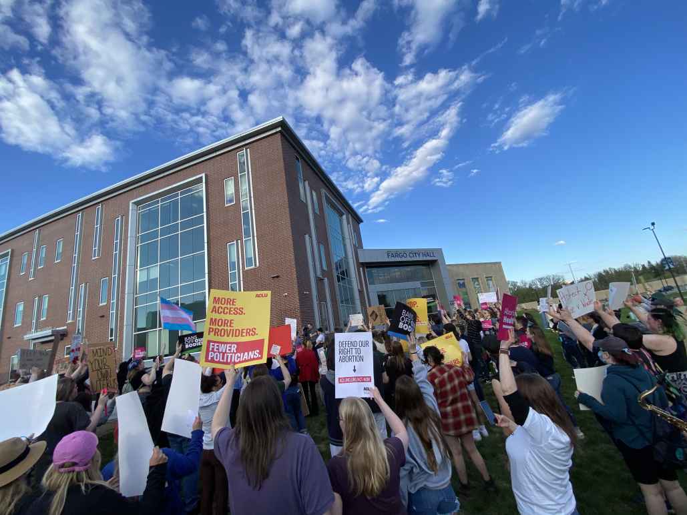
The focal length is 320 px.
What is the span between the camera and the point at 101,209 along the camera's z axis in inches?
1075

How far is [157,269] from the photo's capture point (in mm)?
23562

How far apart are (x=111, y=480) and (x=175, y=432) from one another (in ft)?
2.06

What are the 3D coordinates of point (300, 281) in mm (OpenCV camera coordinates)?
(-2633, 1479, 19188)

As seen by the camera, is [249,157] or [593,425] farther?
[249,157]

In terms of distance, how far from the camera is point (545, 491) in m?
2.50

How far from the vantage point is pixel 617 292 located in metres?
5.52

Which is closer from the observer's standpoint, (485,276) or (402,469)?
(402,469)

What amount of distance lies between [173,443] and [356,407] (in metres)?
4.08

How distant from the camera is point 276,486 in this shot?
1.93m

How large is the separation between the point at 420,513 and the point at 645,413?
2.39 m

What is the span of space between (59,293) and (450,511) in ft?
117

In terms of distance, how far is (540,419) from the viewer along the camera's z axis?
8.13 feet

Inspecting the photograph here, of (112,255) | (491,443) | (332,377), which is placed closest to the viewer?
(332,377)

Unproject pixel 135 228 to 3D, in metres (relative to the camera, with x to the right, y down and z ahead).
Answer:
(-16.69, -2.33, 25.42)

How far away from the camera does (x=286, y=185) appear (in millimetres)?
20844

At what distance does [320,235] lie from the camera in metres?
25.3

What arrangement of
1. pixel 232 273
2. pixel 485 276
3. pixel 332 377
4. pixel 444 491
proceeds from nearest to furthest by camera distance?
pixel 444 491 → pixel 332 377 → pixel 232 273 → pixel 485 276

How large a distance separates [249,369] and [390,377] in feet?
9.82

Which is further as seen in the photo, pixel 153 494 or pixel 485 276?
pixel 485 276

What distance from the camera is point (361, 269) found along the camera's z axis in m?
34.5

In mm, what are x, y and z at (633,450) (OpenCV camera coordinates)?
(2923, 1950, 3189)

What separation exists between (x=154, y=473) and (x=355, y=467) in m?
1.47
